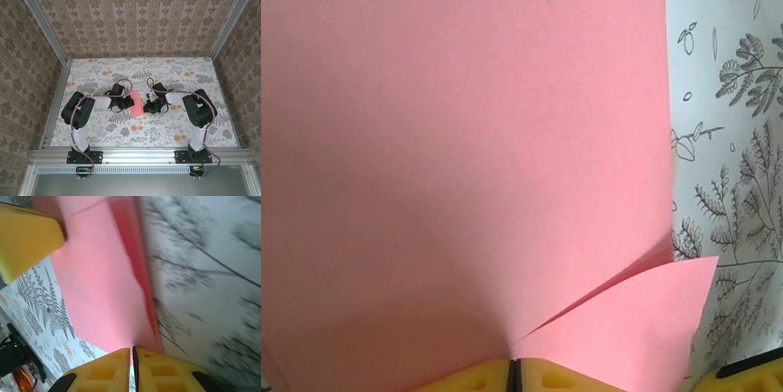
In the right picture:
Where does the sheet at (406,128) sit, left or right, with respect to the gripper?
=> left
